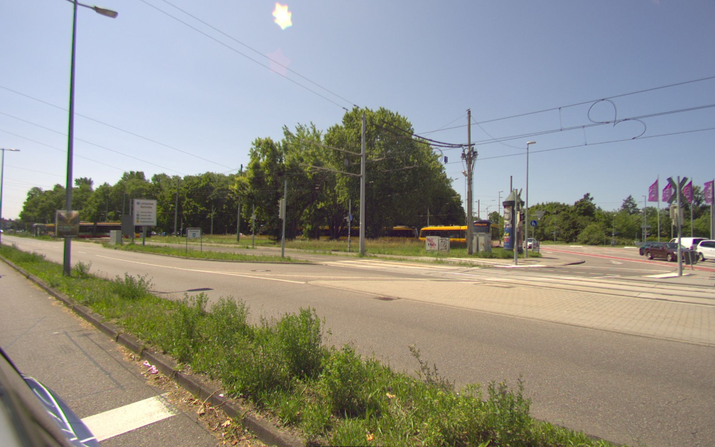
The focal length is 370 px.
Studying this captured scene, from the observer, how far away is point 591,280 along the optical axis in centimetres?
1486

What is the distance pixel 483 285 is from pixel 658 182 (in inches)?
2654

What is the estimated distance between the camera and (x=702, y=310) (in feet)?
28.1

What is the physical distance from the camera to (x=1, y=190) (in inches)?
1319

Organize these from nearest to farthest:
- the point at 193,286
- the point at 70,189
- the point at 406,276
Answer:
the point at 193,286 < the point at 70,189 < the point at 406,276

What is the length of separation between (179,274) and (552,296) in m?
12.8

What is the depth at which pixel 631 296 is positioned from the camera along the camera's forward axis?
10927 mm

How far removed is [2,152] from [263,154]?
77.4 ft

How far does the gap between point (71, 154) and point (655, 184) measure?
77.4m

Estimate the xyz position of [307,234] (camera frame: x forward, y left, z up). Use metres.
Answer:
(56.84, 6.84, -1.76)

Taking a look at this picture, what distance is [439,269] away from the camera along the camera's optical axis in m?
19.4

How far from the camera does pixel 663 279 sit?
1536 centimetres

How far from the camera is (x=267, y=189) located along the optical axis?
4823 centimetres

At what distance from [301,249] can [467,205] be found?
17.1 meters

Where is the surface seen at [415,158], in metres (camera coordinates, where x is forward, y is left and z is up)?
(52.59, -8.91, 8.85)

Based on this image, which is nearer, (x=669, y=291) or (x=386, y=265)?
(x=669, y=291)

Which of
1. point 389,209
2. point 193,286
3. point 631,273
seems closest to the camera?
point 193,286

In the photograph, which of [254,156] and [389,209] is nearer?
[254,156]

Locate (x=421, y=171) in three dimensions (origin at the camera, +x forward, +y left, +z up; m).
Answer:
(48.90, -9.12, 6.48)

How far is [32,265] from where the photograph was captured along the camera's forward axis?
1572cm

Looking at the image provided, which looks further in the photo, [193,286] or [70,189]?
[70,189]

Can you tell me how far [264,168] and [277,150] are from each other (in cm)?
557

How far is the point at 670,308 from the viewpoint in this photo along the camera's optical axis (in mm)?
8760
